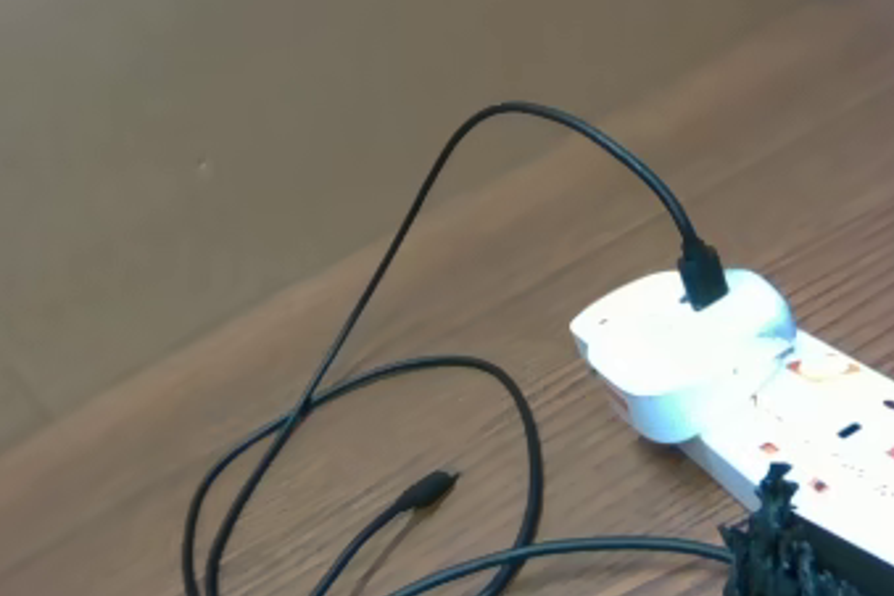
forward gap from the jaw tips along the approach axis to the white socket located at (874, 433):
15 cm
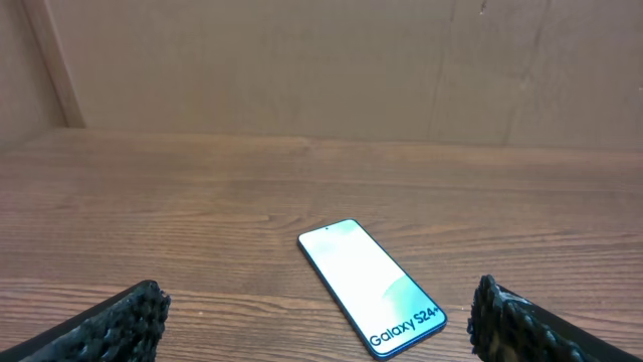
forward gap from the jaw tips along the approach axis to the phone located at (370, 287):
16 cm
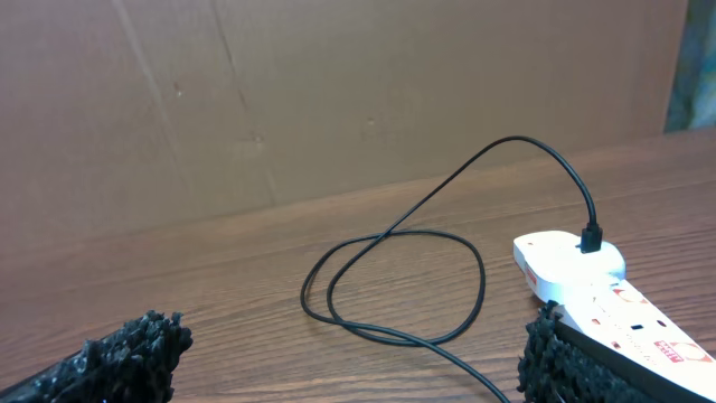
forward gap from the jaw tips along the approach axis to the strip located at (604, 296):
16 cm
